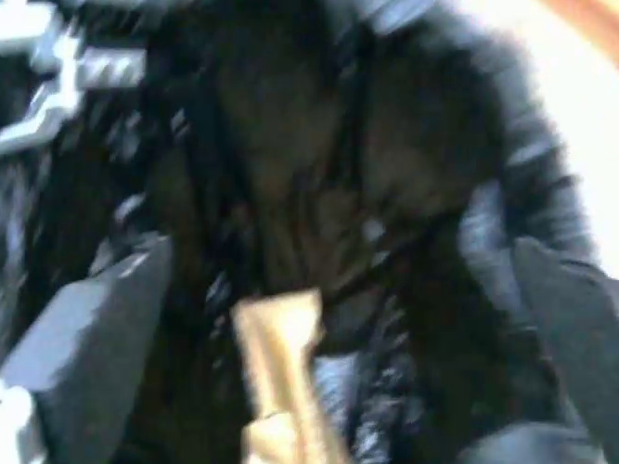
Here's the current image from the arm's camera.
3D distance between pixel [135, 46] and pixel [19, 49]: 5.3 centimeters
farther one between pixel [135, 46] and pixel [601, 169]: pixel [601, 169]
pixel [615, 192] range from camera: 63.4 centimeters
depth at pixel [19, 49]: 20.3 centimeters
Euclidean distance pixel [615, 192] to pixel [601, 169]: 3.9 centimeters
